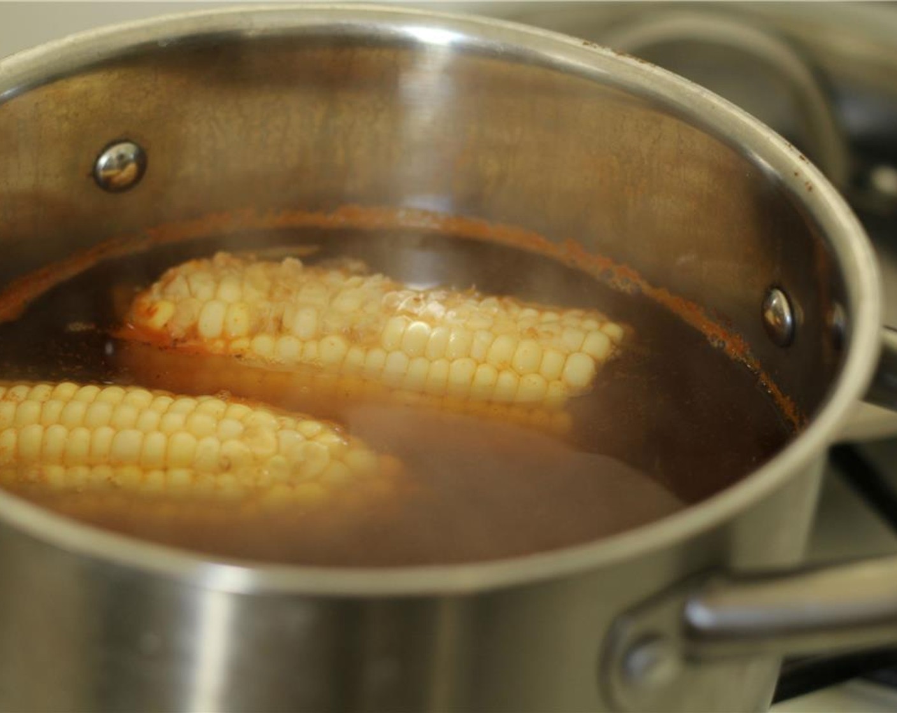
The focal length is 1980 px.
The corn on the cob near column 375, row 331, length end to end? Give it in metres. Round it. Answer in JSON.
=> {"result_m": 0.12}
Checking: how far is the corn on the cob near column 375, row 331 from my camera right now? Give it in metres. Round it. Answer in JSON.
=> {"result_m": 0.52}
